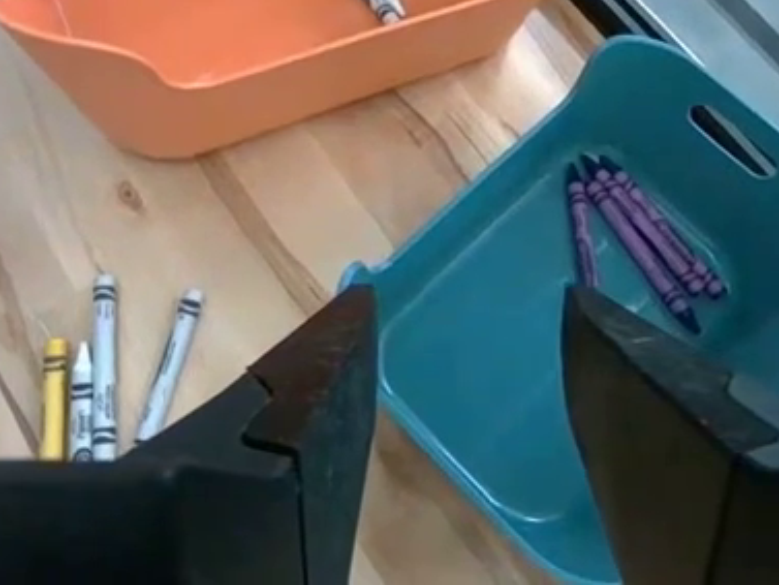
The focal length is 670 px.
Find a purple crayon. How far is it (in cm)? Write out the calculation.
Position in the image: (656, 273)
Endpoints: (589, 183), (698, 332)
Apparent span = √((698 − 589)² + (332 − 183)²) = 185 px
Real span ≈ 8.9 cm
Distance = focal length × real span / apparent span = 670 × 8.9 / 185 = 32.2 cm
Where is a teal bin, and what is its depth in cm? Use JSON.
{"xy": [472, 282], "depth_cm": 32.2}
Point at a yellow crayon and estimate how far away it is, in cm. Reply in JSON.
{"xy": [54, 356], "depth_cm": 27.9}
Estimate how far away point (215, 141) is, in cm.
31.7
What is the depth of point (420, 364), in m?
0.302
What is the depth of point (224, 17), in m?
0.365
